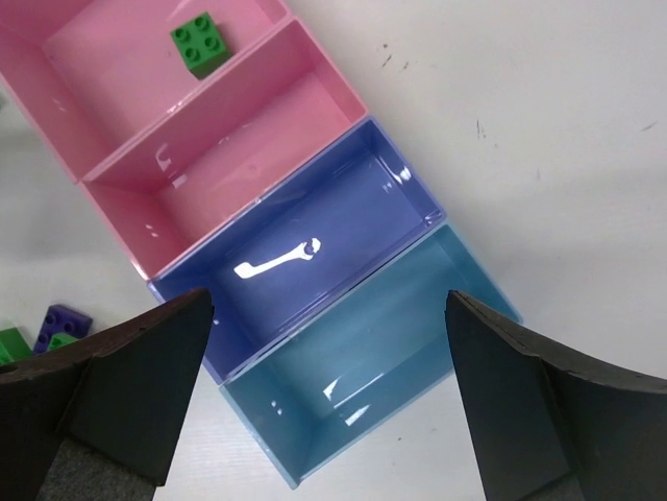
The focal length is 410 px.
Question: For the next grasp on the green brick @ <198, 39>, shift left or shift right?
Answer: left

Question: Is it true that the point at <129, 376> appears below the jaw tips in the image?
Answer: yes

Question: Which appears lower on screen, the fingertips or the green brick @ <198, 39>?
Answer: the fingertips

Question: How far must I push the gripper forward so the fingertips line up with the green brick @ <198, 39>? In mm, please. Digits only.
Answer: 219

